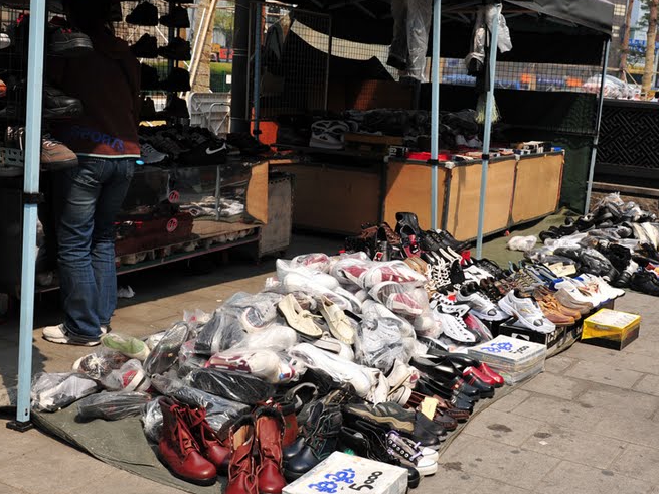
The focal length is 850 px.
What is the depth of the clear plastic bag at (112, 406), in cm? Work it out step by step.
Edge pixels: (76, 403), (150, 400)
Actual size across the line of sight ≈ 35.8 cm
Size in pixels = √((150 − 76)² + (403 − 400)²) = 74 px
Depth = focal length × actual size / size in pixels = 850 × 35.8 / 74 = 411.2 cm
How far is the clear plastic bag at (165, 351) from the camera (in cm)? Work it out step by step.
Edge pixels: (188, 323), (149, 374)
Actual size across the line of sight ≈ 33.1 cm
Size in pixels = √((188 − 149)² + (374 − 323)²) = 64 px
Depth = focal length × actual size / size in pixels = 850 × 33.1 / 64 = 439.6 cm
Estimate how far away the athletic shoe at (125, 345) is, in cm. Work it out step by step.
Edge pixels: (102, 336), (149, 354)
Actual size across the line of sight ≈ 26.6 cm
Size in pixels = √((149 − 102)² + (354 − 336)²) = 50 px
Depth = focal length × actual size / size in pixels = 850 × 26.6 / 50 = 452.2 cm
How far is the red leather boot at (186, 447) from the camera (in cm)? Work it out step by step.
Edge pixels: (161, 398), (207, 485)
Actual size across the line of sight ≈ 42.6 cm
Size in pixels = √((207 − 161)² + (485 − 398)²) = 98 px
Depth = focal length × actual size / size in pixels = 850 × 42.6 / 98 = 369.5 cm
